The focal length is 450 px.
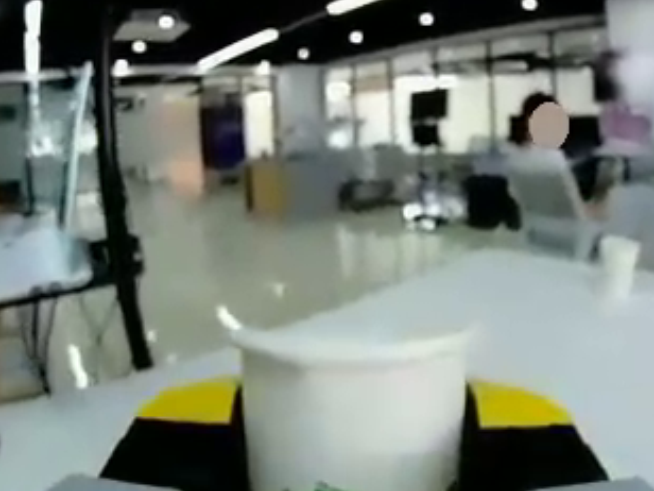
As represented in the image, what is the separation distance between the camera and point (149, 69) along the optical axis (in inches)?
248.59

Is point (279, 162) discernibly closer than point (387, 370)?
No

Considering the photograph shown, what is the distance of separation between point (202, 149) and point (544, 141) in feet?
18.451

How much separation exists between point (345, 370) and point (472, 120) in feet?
22.368

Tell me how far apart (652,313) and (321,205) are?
568.4 cm

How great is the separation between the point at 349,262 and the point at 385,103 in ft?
10.217

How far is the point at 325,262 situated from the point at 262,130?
3.174 meters

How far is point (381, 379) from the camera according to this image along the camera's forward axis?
0.082m

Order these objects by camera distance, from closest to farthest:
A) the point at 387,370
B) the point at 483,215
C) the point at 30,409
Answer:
the point at 387,370 → the point at 30,409 → the point at 483,215

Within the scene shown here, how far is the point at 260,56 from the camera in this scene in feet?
20.709

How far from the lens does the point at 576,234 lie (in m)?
2.185

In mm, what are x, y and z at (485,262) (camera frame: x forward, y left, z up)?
(1038, -376, -47)

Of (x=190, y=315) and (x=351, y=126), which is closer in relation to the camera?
(x=190, y=315)

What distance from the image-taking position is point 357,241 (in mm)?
4993

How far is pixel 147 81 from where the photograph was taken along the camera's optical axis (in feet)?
21.098

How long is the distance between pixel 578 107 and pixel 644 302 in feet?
19.187

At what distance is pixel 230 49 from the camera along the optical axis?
6176 millimetres

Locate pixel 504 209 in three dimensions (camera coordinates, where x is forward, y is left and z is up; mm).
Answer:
(4742, -1962, 368)

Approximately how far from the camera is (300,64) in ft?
20.536

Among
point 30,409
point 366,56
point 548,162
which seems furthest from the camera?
point 366,56

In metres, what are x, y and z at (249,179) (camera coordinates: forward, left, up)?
(6.467, 1.129, 0.941)

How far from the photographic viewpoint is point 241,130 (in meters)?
6.726

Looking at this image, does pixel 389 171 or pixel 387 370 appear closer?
pixel 387 370
